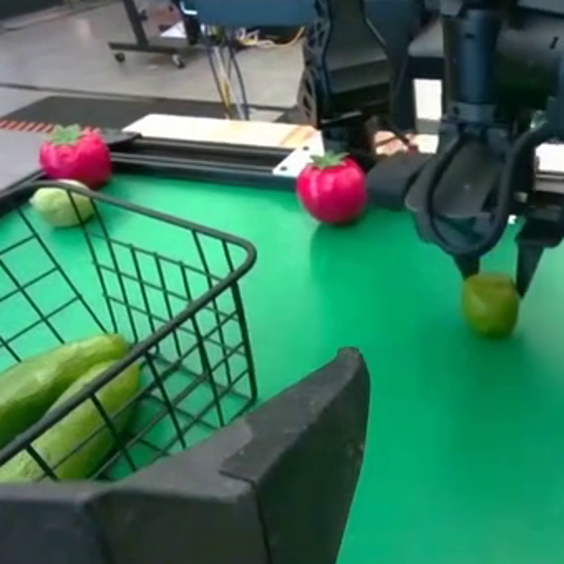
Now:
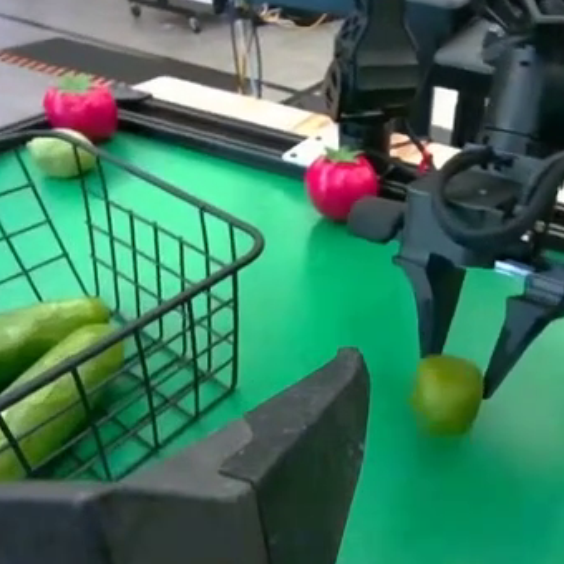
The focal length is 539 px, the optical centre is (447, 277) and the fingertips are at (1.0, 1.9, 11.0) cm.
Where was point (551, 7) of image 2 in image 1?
out of view
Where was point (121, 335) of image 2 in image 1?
[132, 359]
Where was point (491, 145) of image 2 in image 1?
[463, 118]
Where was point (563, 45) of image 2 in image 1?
[513, 11]
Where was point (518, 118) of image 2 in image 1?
[479, 86]
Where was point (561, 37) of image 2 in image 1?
[511, 1]
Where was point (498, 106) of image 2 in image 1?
[460, 77]
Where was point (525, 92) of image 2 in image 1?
[480, 60]
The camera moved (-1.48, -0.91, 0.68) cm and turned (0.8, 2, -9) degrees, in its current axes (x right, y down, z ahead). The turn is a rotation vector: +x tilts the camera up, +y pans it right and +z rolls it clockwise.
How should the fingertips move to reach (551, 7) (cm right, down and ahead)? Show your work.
Match in image 1: out of view, so can't triangulate
Depth ≈ 27.5 cm
Right of the camera = (x - centre x) * depth / focal length = (551 - 447) * 27.5 / 539 = 5.3 cm
Down from the camera = (y - centre y) * depth / focal length = (7 - 277) * 27.5 / 539 = -13.8 cm
From the fingertips = (right, down, depth) - fingertips = (5.3, -13.8, 27.5) - (1.0, 1.9, 11.0) = (4.3, -15.7, 16.5) cm
If I closed now, would that point be between the fingertips? no
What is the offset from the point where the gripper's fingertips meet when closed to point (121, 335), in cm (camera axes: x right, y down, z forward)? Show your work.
Match in image 1: (132, 359)
Lens distortion: small
Corrected for the turn = (132, 359) rotated by (-0.8, -2, 9) degrees = (96, 316)
Disparity in x = 96 - 121 = -25 px
Pixels from centre = 96 - 447 = -351 px
Depth = (focal length * move right - pixels from centre * move ahead) / disparity = (539 * (-1.48) - (-351) * 0.68) / (-25) = (-797.72 - (-238.68)) / (-25) = -559.04 / (-25) = 22.4 cm
Right of the camera ≈ -13.7 cm
Down from the camera ≈ 2.5 cm
From the fingertips = (right, down, depth) - fingertips = (-13.7, 2.5, 22.4) - (1.0, 1.9, 11.0) = (-14.7, 0.6, 11.4) cm
If I closed now, would that point be between the fingertips? no
